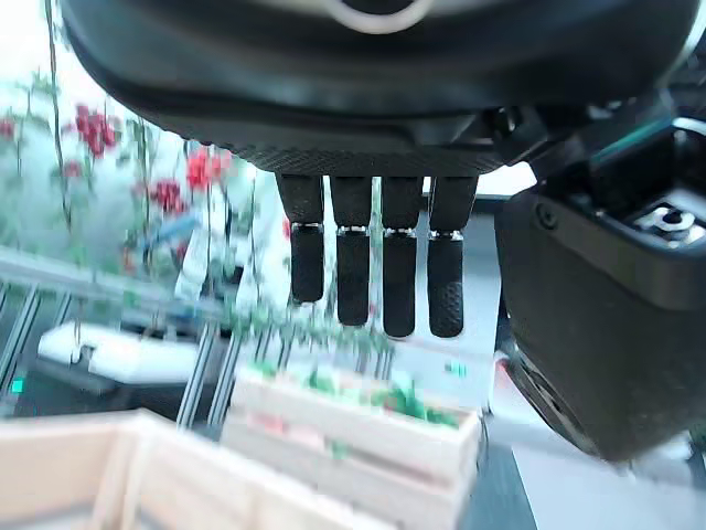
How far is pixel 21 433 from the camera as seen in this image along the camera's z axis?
22.6cm

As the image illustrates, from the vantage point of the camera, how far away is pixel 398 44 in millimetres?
42

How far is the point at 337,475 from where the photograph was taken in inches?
18.88

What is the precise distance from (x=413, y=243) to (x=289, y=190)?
59mm

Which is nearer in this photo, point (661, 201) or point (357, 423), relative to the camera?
point (661, 201)

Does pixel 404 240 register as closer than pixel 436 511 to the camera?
Yes

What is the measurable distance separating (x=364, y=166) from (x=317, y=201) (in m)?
0.047

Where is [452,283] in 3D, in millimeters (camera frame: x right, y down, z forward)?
(37, 3, 146)

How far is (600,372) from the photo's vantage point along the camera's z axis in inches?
2.47

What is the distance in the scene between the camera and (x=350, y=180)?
0.115m

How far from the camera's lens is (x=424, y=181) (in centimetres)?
12.0

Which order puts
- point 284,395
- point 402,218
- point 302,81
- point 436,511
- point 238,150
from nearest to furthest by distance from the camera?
point 302,81 < point 238,150 < point 402,218 < point 436,511 < point 284,395

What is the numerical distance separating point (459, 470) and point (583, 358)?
1.443ft

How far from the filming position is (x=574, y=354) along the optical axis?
0.220ft

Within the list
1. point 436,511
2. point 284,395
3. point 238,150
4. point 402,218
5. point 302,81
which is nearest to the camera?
point 302,81

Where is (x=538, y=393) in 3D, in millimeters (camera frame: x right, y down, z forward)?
(44, 30, 87)

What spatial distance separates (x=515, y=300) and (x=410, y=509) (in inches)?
17.66

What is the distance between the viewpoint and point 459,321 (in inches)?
5.87

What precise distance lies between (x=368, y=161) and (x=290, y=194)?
0.047 metres

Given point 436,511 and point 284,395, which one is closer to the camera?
point 436,511

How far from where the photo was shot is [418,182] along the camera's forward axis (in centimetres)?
11.5

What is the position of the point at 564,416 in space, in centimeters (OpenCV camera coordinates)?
(4.7, 3.4, 8.1)

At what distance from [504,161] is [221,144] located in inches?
2.12
